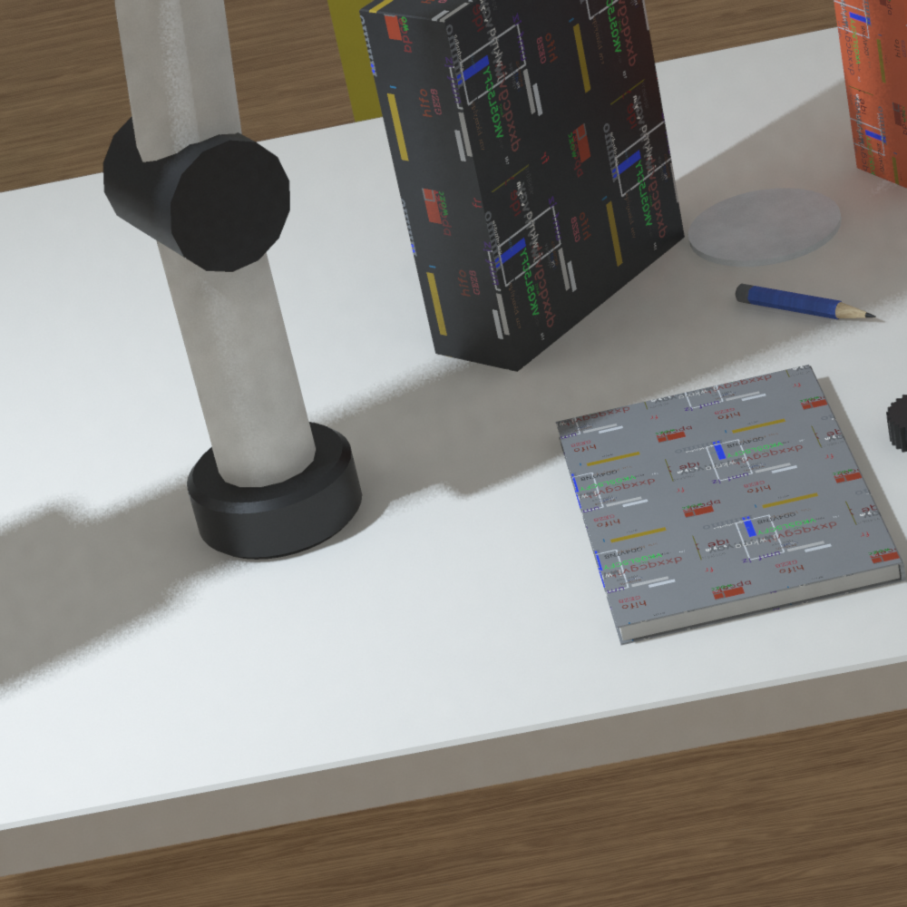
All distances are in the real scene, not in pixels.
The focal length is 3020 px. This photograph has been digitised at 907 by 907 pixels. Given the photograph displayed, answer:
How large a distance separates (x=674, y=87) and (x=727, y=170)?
137mm

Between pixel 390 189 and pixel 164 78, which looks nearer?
pixel 164 78

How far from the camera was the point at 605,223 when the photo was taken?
1.714m

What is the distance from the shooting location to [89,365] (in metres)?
1.785

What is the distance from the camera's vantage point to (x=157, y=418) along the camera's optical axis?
5.618 ft

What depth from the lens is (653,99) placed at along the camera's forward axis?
5.666 feet

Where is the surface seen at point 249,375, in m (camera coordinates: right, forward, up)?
(-0.103, 1.521, 0.040)

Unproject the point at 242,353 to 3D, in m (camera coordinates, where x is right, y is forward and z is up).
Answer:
(-0.106, 1.515, 0.050)

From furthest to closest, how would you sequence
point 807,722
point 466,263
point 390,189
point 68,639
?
point 390,189 → point 466,263 → point 68,639 → point 807,722

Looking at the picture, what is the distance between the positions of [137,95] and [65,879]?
1.222 m

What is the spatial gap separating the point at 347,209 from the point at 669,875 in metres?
0.736

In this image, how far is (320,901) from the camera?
245.3 cm

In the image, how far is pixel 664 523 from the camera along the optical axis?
58.86 inches

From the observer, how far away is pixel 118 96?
399.2cm

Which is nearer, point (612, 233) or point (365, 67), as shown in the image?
point (612, 233)

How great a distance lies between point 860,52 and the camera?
1.757 m

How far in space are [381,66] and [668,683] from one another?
16.07 inches
